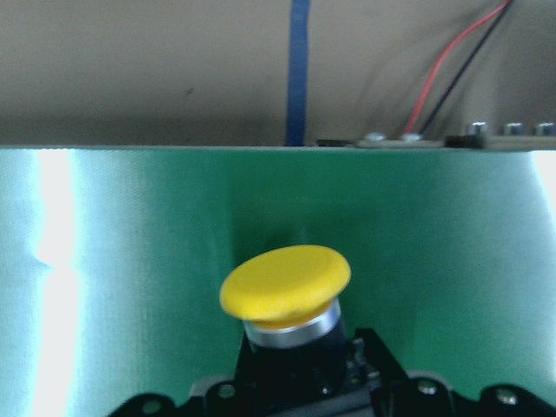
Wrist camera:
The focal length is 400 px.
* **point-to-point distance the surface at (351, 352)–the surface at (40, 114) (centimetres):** 18.7
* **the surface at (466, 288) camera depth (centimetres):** 16.6
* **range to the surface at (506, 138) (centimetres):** 15.8
